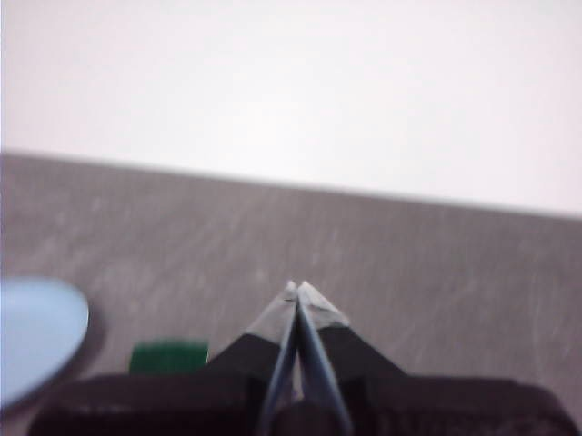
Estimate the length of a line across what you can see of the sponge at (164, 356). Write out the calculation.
Actual size: about 6.8 cm
Endpoints: (130, 356), (207, 356)
Apparent size = 207 - 130 = 77 px
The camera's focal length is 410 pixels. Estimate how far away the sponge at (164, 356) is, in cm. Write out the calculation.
Depth = focal length * actual size / apparent size = 410 * 6.8 / 77 = 36.2 cm
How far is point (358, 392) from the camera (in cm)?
6.2
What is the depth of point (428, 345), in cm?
43.5
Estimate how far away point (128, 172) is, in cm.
85.2
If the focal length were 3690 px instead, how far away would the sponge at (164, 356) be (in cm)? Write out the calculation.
Depth = focal length * actual size / apparent size = 3690 * 6.8 / 77 = 325.9 cm
